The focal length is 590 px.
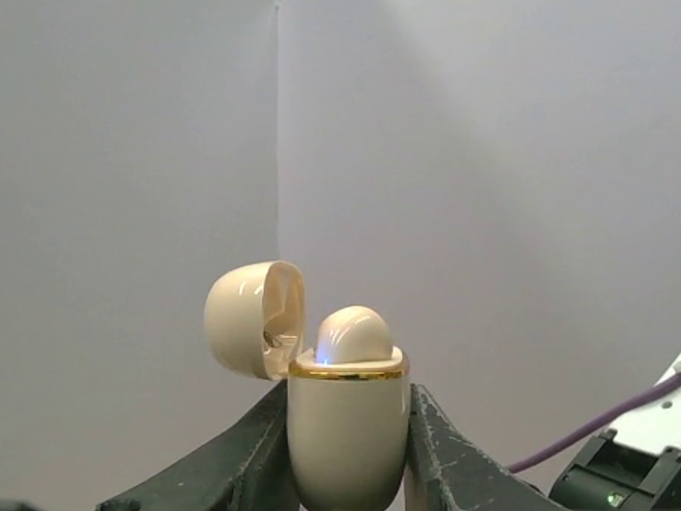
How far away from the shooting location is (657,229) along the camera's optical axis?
2.310 feet

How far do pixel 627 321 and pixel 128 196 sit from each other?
0.70m

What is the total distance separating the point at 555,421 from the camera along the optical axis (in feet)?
2.57

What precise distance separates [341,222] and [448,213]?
0.20 meters

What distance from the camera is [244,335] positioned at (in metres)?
0.11

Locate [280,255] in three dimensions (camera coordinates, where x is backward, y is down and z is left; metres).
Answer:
(-1.092, 0.002, 0.107)

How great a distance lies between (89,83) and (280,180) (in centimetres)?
36.7

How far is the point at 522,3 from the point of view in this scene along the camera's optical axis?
2.658ft

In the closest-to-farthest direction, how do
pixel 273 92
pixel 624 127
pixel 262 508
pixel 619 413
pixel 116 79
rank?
pixel 262 508 → pixel 619 413 → pixel 624 127 → pixel 116 79 → pixel 273 92

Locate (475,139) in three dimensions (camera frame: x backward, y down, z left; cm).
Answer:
(-85.4, -16.7, -19.6)

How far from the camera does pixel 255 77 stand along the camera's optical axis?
3.461 ft

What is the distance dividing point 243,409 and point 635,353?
0.64 meters

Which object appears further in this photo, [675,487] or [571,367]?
[571,367]

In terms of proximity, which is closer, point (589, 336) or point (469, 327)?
point (589, 336)

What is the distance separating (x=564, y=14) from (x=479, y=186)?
0.815 ft

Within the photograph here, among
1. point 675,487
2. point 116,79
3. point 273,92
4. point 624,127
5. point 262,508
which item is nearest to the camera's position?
point 262,508

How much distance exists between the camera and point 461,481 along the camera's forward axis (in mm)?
81

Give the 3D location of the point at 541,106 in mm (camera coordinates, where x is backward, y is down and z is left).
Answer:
(-794, -202, -274)

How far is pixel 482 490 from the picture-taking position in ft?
0.26

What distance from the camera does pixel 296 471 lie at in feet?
0.34

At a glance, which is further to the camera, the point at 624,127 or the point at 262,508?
the point at 624,127

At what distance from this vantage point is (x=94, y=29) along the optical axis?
81.6 centimetres

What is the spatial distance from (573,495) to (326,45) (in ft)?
2.86
